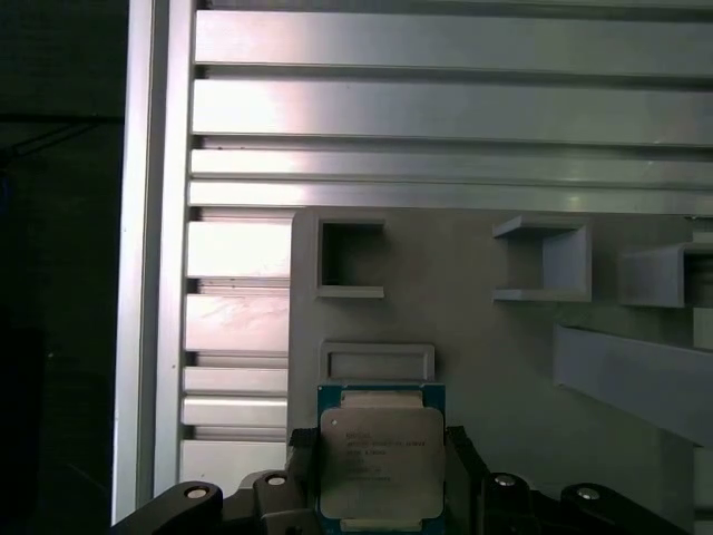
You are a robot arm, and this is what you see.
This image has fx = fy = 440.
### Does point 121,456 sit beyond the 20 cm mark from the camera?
Yes

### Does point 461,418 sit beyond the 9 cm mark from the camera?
Yes

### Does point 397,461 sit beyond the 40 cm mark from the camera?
No

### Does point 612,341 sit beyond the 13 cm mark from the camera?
Yes

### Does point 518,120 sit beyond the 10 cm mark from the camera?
Yes

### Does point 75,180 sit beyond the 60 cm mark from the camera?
Yes

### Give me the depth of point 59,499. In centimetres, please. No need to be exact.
Its depth is about 107 cm.

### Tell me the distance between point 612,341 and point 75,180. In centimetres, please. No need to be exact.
roughly 125 cm

